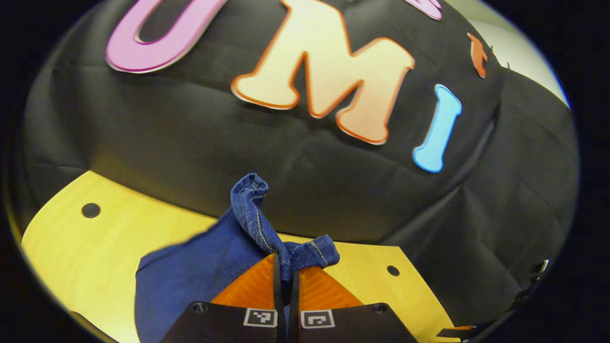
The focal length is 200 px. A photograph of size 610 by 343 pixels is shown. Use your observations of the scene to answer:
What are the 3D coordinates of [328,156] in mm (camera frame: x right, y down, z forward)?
(48, -35, 391)

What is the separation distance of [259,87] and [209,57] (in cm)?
11.2

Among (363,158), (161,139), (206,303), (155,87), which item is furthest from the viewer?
(363,158)

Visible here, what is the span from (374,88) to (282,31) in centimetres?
21.5

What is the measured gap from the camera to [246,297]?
73mm

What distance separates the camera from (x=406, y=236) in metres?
0.585

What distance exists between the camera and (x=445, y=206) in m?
0.533

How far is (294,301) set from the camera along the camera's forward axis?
7.4 centimetres

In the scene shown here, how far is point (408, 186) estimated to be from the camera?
0.478 metres

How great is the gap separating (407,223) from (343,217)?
0.823ft

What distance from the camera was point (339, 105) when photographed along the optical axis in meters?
0.344

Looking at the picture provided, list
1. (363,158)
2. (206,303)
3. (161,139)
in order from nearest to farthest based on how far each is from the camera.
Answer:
1. (206,303)
2. (161,139)
3. (363,158)

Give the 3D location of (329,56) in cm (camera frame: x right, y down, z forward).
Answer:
(4.8, -23.5, 29.3)

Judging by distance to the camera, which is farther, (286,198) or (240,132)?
(286,198)

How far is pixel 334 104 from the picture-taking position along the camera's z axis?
0.341 metres

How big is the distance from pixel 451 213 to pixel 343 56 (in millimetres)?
625

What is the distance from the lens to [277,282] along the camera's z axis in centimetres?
8.9

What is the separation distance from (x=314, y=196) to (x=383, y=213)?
225mm

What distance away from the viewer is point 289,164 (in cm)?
38.3

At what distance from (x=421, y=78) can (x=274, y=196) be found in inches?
18.38

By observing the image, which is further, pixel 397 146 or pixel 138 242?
pixel 397 146

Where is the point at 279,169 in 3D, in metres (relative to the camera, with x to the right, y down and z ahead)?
(-0.051, -0.006, 0.385)

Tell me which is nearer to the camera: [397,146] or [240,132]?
[240,132]
